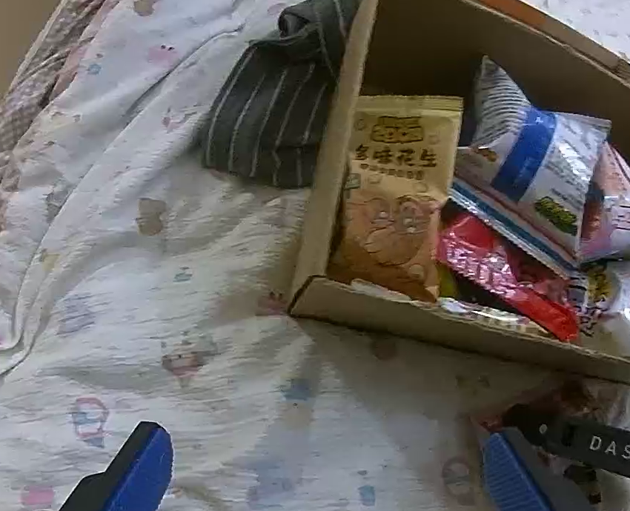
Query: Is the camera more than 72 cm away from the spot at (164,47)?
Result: nope
